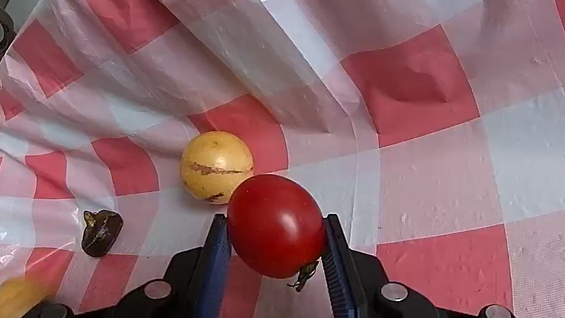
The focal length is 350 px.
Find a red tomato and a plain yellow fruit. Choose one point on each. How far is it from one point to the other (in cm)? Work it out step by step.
Red tomato: at (276, 225), depth ≈ 10.7 cm
Plain yellow fruit: at (216, 166), depth ≈ 19.0 cm
Gap in the image plane ≈ 3.5 cm
Depth gap = 19.0 - 10.7 = 8.3 cm
Straight-line distance = sqrt(gap in the image plane^2 + depth gap^2) = sqrt(3.5^2 + 8.3^2) = 9.0 cm
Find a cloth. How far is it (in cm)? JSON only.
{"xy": [556, 48], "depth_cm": 11.5}
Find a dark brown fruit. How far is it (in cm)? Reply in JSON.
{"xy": [100, 231], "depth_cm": 24.1}
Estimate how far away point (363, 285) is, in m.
0.082
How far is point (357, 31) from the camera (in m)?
0.147
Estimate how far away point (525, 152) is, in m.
0.124
